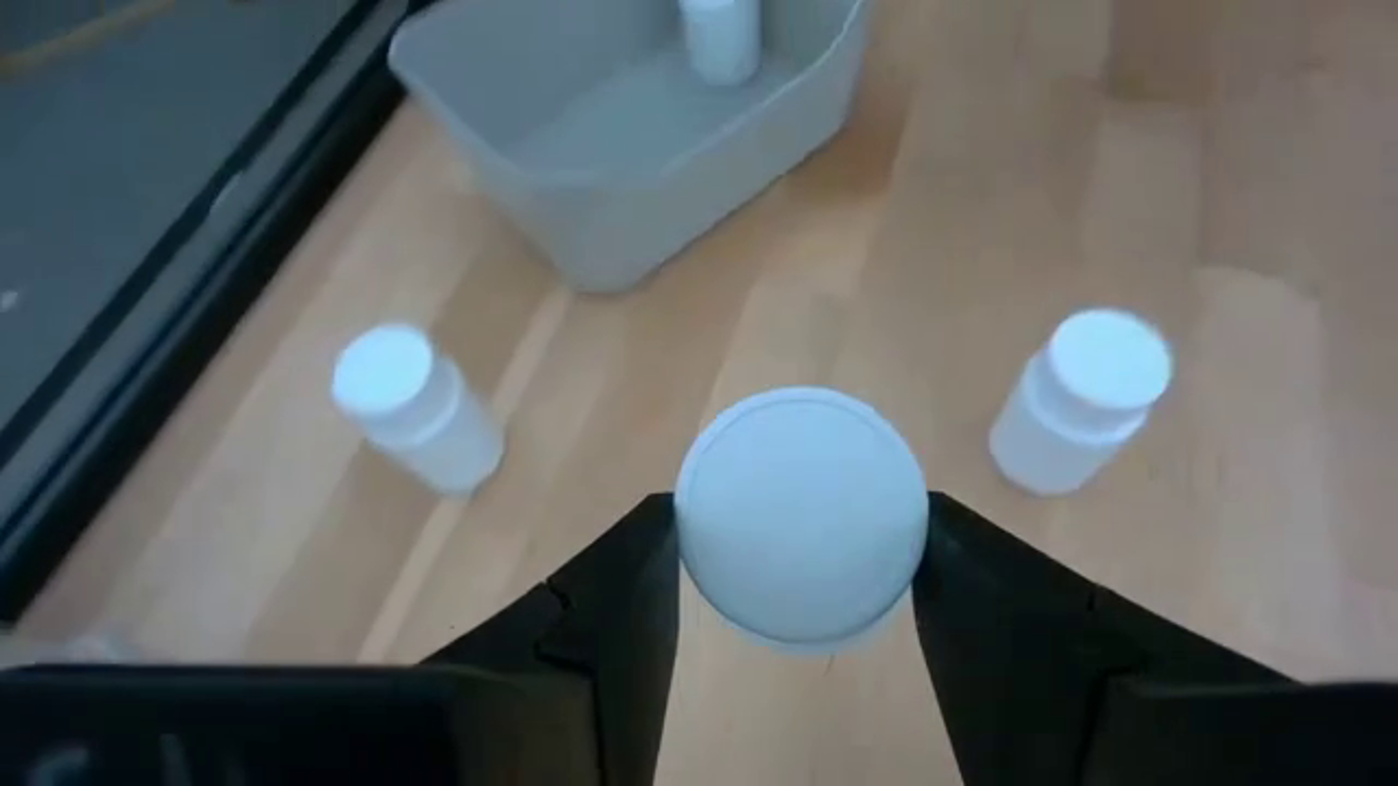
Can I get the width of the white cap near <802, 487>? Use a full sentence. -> To fit around the white cap near <802, 487>, the fingers should spread 34 millimeters.
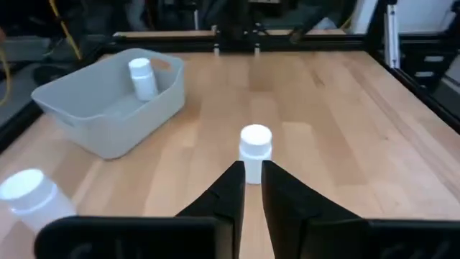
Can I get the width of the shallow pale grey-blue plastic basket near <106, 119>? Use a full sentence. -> To fit around the shallow pale grey-blue plastic basket near <106, 119>, the fingers should spread 189 millimeters.
